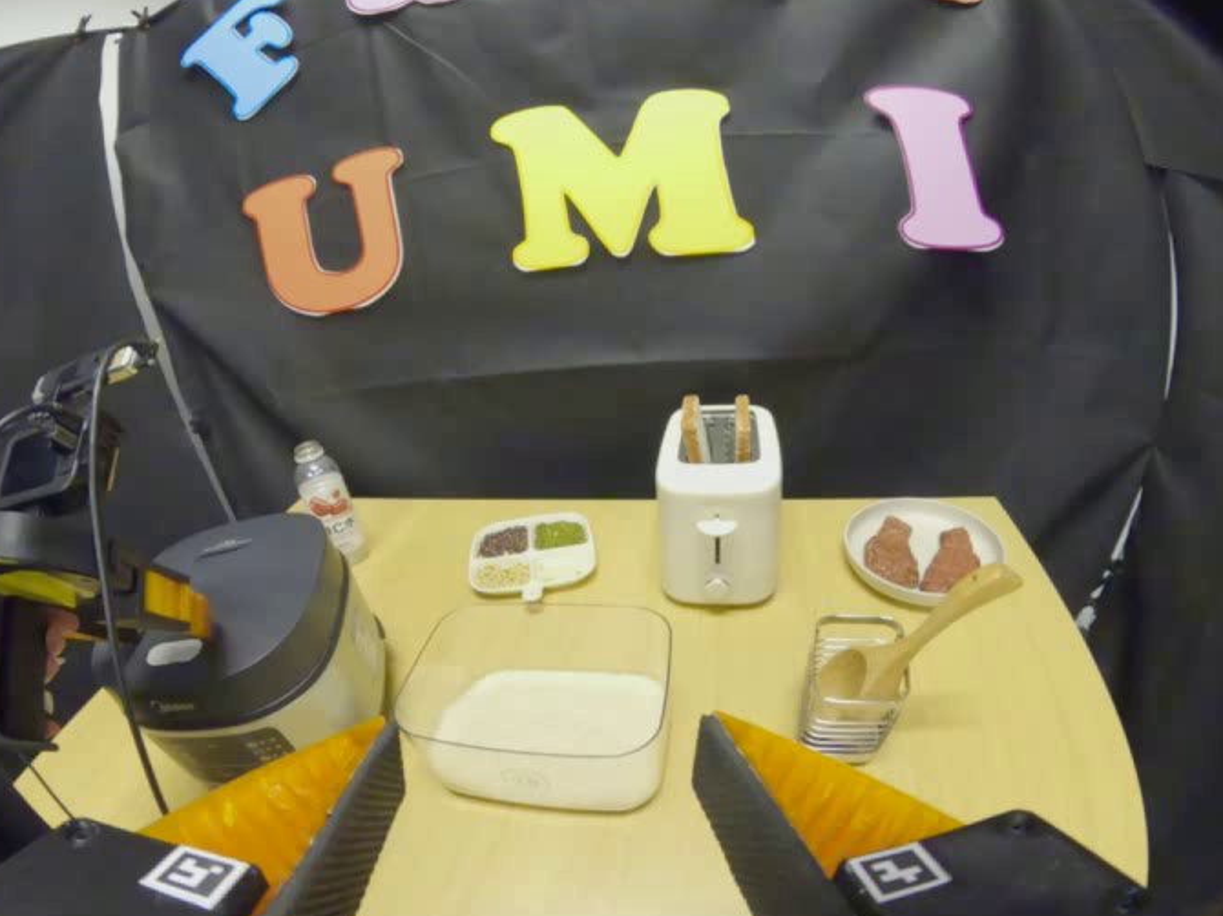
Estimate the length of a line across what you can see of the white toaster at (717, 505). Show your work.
True span ≈ 12.3 cm
Edges: (658, 505), (780, 505)
Span in pixels = 780 − 658 = 122 px
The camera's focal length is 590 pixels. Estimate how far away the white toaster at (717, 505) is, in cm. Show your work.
Depth = focal length × true span ÷ span in pixels = 590 × 12.3 ÷ 122 = 59.5 cm
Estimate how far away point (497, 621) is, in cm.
60.1
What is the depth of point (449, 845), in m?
0.394
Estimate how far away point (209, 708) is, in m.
0.355
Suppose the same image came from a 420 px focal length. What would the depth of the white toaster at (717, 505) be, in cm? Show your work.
Depth = focal length × true span ÷ span in pixels = 420 × 12.3 ÷ 122 = 42.3 cm
